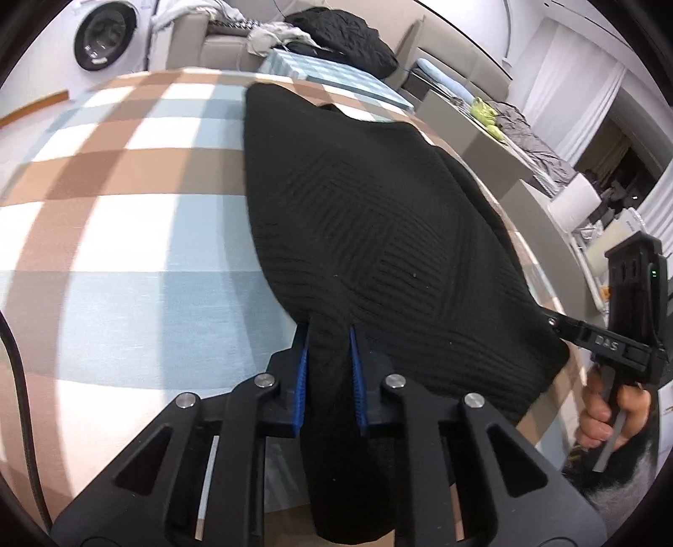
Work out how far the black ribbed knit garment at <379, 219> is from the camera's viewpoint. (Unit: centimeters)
Maybe 17.0 centimeters.
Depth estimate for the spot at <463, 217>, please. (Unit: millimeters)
222 millimeters, roughly.
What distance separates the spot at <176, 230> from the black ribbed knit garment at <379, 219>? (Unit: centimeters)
Best guess: 13.5 centimeters.
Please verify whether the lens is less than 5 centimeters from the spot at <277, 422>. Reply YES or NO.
NO
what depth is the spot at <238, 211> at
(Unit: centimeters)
Roughly 17.6 centimeters from the viewpoint.
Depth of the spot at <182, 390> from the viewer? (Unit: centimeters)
10.0 centimeters from the camera.
